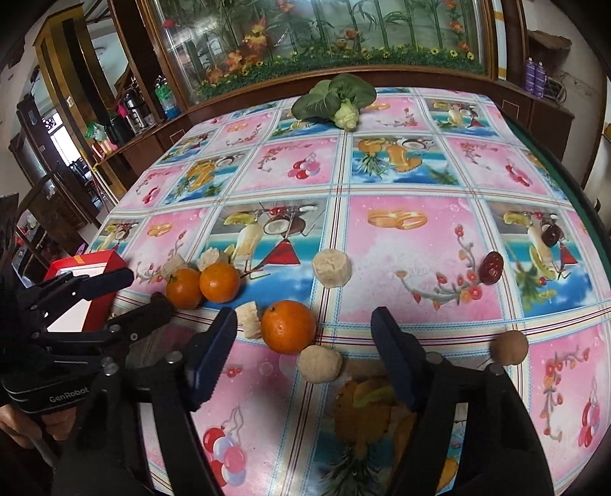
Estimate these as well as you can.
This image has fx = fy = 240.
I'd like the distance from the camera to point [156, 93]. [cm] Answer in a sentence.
That's 96.7 cm.
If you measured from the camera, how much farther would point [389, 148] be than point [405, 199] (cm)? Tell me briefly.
6.5 cm.
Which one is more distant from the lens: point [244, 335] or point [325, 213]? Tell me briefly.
Point [325, 213], by depth.
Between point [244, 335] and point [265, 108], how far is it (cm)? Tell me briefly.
About 47.5 cm.
